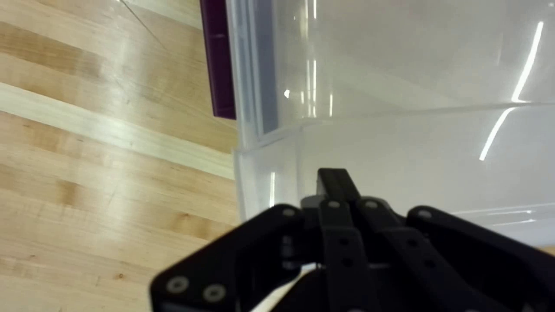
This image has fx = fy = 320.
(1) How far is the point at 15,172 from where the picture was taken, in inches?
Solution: 12.4
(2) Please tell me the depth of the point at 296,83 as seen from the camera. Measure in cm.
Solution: 31.6
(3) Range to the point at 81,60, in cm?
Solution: 28.8
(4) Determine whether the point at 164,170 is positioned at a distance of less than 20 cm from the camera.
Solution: No.
